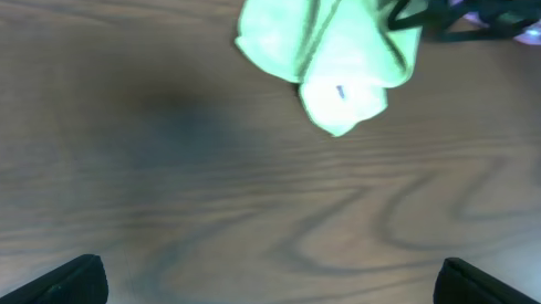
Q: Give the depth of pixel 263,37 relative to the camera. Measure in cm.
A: 34.7 cm.
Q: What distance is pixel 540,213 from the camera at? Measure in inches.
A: 16.0 in.
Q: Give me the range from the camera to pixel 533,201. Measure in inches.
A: 16.1 in.
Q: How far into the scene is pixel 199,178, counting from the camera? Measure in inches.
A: 11.4 in.
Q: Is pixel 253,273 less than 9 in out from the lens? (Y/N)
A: N.
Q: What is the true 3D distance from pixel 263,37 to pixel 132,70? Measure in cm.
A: 12.8 cm.
